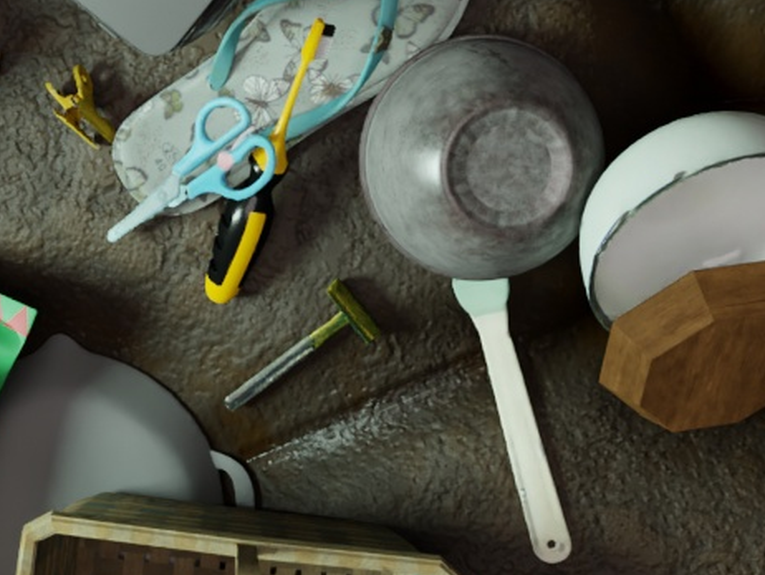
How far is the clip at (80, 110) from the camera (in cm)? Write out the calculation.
Edge pixels: (72, 67), (110, 144)
Physical span across the view ≈ 5.2 cm
Apparent span = √((110 - 72)² + (144 - 67)²) = 86 px
Focal length ≈ 1520 px
Distance = focal length × physical span / apparent span = 1520 × 5.2 / 86 = 91.9 cm
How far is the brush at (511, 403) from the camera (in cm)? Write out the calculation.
Edge pixels: (479, 280), (550, 563)
Physical span across the view ≈ 17.6 cm
Apparent span = √((550 - 479)² + (563 - 280)²) = 292 px
Distance = focal length × physical span / apparent span = 1520 × 17.6 / 292 = 91.6 cm
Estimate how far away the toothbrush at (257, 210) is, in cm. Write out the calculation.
Edge pixels: (320, 19), (212, 302)
Physical span across the view ≈ 17.7 cm
Apparent span = √((320 - 212)² + (302 - 19)²) = 303 px
Distance = focal length × physical span / apparent span = 1520 × 17.7 / 303 = 88.8 cm
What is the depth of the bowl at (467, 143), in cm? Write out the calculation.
Edge pixels: (358, 158), (605, 158)
Physical span across the view ≈ 13.9 cm
Apparent span = 605 - 358 = 247 px
Distance = focal length × physical span / apparent span = 1520 × 13.9 / 247 = 85.5 cm
